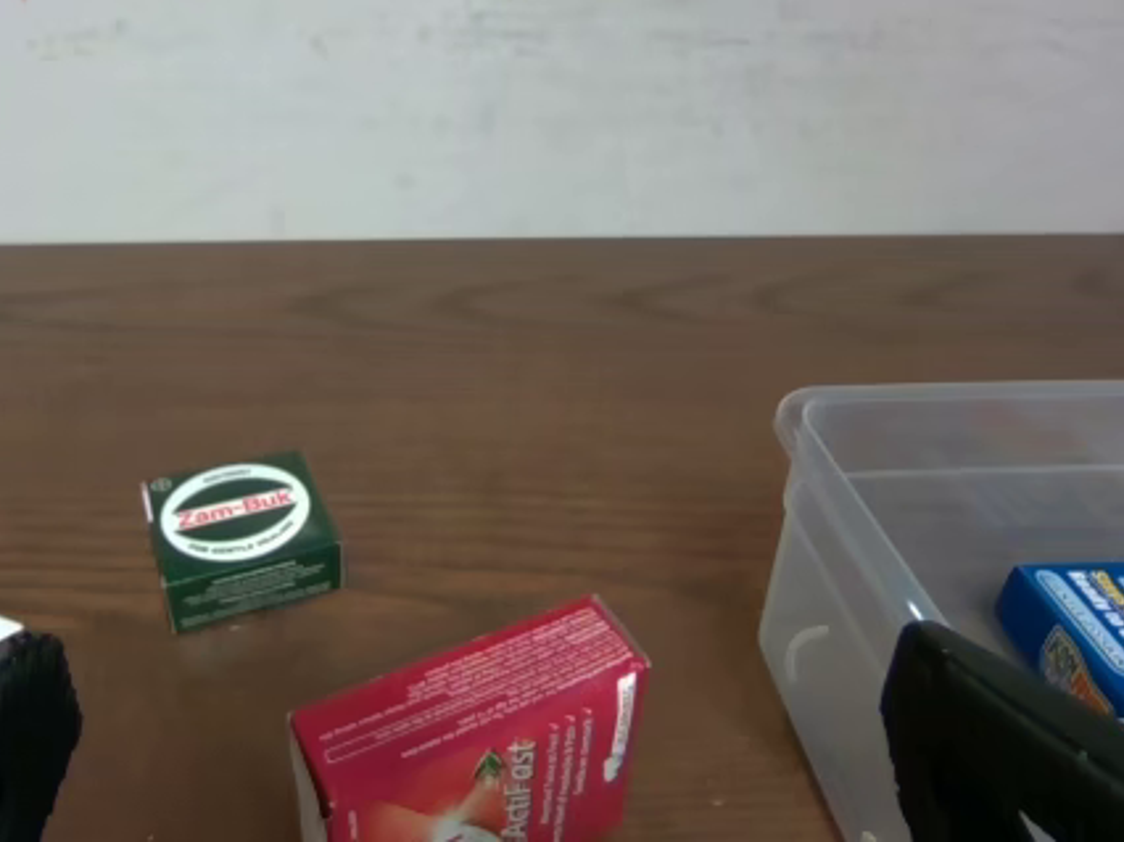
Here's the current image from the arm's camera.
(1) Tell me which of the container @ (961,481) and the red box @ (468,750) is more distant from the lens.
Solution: the container
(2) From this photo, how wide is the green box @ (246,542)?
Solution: 6.3 cm
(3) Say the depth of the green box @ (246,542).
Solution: 31.3 cm
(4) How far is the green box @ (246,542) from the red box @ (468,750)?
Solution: 14.5 cm
